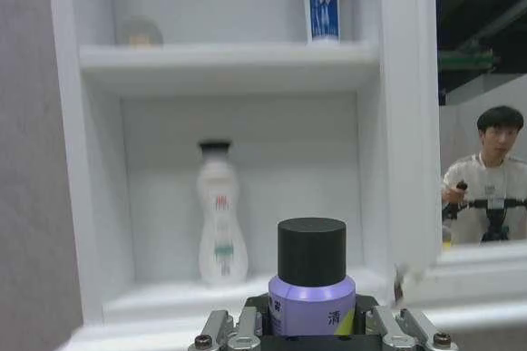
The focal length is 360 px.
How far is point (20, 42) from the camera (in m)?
0.383
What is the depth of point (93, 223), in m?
0.313
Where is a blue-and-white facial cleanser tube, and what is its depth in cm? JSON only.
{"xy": [324, 18], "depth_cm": 36.7}
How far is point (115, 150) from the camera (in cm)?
37.1
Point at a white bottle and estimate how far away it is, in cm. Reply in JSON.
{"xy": [222, 228], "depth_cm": 35.5}
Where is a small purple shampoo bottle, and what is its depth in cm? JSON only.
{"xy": [310, 273], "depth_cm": 17.8}
